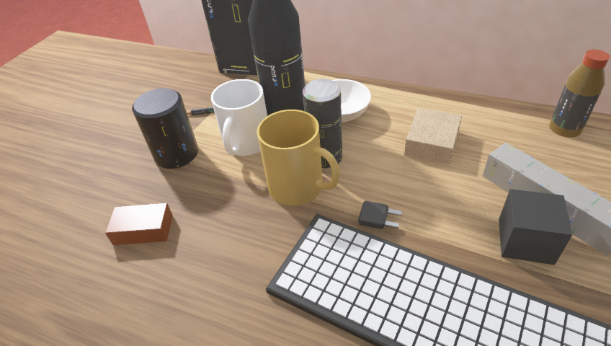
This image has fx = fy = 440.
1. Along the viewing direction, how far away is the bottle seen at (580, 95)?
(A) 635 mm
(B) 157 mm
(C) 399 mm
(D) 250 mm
(A) 635 mm
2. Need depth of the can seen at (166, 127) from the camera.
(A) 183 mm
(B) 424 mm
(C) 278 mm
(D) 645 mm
(D) 645 mm
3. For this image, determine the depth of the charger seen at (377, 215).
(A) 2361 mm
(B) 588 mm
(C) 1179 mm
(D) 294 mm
(B) 588 mm
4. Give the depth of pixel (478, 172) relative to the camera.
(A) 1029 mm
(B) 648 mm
(B) 648 mm
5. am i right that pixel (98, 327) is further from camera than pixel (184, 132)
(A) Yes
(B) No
(B) No
